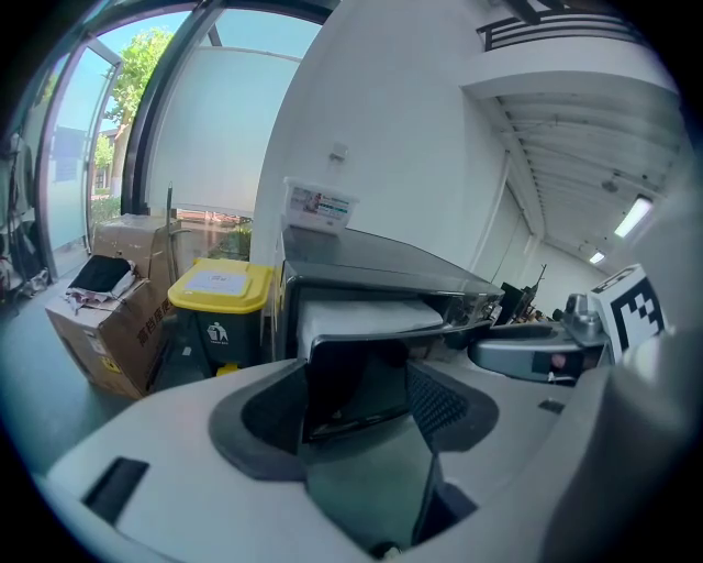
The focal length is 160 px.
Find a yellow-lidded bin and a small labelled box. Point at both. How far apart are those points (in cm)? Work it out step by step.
Yellow-lidded bin: at (220, 288), depth ~ 48.7 cm
Small labelled box: at (319, 207), depth ~ 31.8 cm
Offset across the image ~ 43.7 cm
Depth offset = 48.7 - 31.8 = 16.9 cm
Straight-line distance = sqrt(offset across the image**2 + depth offset**2) = sqrt(43.7**2 + 16.9**2) = 46.9 cm
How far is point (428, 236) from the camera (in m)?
1.31
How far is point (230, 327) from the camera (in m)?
0.52
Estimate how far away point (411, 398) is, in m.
0.08
